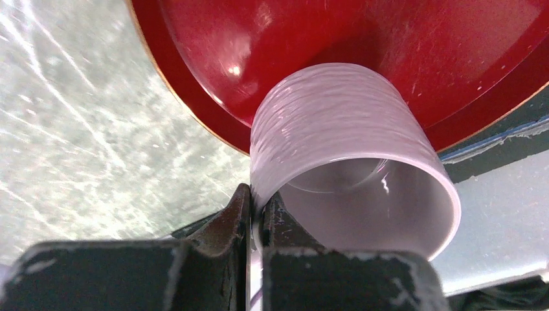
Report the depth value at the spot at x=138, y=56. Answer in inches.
8 in
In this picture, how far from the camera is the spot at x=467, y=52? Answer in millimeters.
212 mm
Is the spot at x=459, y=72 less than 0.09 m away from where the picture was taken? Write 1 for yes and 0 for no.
0
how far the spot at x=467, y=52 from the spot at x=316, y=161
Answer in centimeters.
19 cm
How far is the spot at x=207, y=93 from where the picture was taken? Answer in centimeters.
22 cm
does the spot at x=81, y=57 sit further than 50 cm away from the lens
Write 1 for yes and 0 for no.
0
